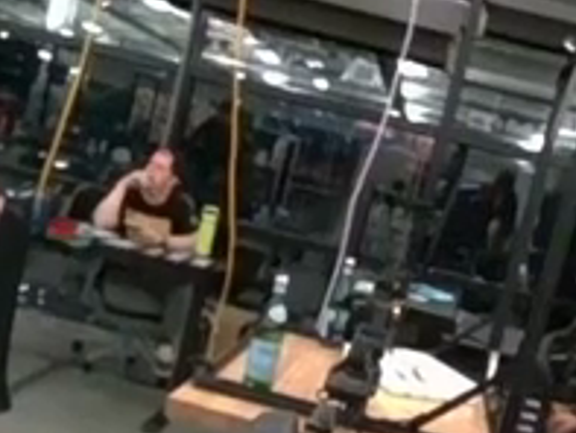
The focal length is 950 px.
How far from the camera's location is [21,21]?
5.01 m

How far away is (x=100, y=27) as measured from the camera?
16.235ft

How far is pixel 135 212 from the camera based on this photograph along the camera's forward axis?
4.36 metres

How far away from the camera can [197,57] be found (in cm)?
487.4

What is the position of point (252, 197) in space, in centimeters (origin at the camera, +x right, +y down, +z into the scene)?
(-16.6, -8.6, 486.2)

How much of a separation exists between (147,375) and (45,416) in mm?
776

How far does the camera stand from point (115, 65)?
16.220 feet

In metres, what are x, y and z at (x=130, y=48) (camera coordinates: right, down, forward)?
(-0.778, -0.832, 4.937)

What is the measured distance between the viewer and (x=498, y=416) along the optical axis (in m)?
2.12

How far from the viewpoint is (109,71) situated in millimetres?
4946

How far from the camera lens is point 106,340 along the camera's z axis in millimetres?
4785

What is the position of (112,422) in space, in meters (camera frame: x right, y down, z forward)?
(-0.712, 0.851, 3.904)

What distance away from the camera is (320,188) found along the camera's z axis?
4.83 metres
